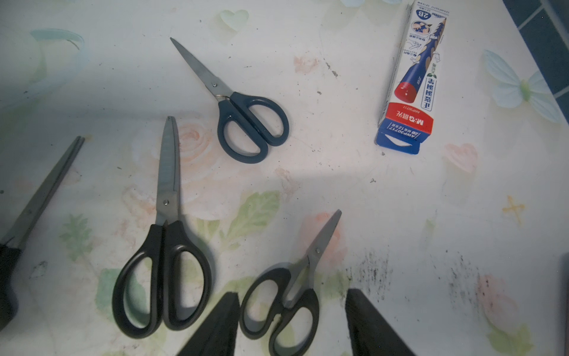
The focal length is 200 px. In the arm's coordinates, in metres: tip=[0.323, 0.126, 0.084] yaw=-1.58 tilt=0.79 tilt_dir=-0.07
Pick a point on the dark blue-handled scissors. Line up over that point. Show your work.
Dark blue-handled scissors: at (250, 128)
Spot straight below the gripper: (281, 279)
Error right in the picture: about -0.031 m
Error up in the picture: about 0.126 m
Picture right, in the arm's axes = (cos(yaw), sin(yaw)) = (cos(-1.58), sin(-1.58)) = (-0.009, -1.000)
Picture up, in the arm's axes = (-sin(yaw), cos(yaw)) = (1.000, -0.009)
Move = error right * picture right + error up * picture up = -0.031 * (-0.009, -1.000) + 0.126 * (1.000, -0.009) = (0.126, 0.030) m
New position = tip + move = (0.323, 0.126) + (0.126, 0.030) = (0.449, 0.156) m
Length of the move = sqrt(0.126^2 + 0.030^2) = 0.130 m
Lined up before the move (within 0.02 m)? 0.130 >= 0.02, so no
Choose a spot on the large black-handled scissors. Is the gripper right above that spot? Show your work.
Large black-handled scissors: at (163, 271)
Spot straight below the gripper: (281, 279)
Error right in the picture: about -0.091 m
Error up in the picture: about 0.005 m
Picture right, in the arm's axes = (cos(yaw), sin(yaw)) = (cos(-1.58), sin(-1.58)) = (-0.009, -1.000)
Picture up, in the arm's axes = (-sin(yaw), cos(yaw)) = (1.000, -0.009)
Move = error right * picture right + error up * picture up = -0.091 * (-0.009, -1.000) + 0.005 * (1.000, -0.009) = (0.006, 0.091) m
New position = tip + move = (0.323, 0.126) + (0.006, 0.091) = (0.329, 0.217) m
Length of the move = sqrt(0.006^2 + 0.091^2) = 0.091 m
Lined up (within 0.02 m)? 0.091 >= 0.02, so no
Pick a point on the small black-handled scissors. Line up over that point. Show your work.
Small black-handled scissors: at (317, 252)
Spot straight below the gripper: (281, 279)
Error right in the picture: about 0.031 m
Error up in the picture: about 0.020 m
Picture right, in the arm's axes = (cos(yaw), sin(yaw)) = (cos(-1.58), sin(-1.58)) = (-0.009, -1.000)
Picture up, in the arm's axes = (-sin(yaw), cos(yaw)) = (1.000, -0.009)
Move = error right * picture right + error up * picture up = 0.031 * (-0.009, -1.000) + 0.020 * (1.000, -0.009) = (0.020, -0.031) m
New position = tip + move = (0.323, 0.126) + (0.020, -0.031) = (0.343, 0.095) m
Length of the move = sqrt(0.020^2 + (-0.031)^2) = 0.037 m
Lined up before the move (within 0.02 m)? 0.037 >= 0.02, so no
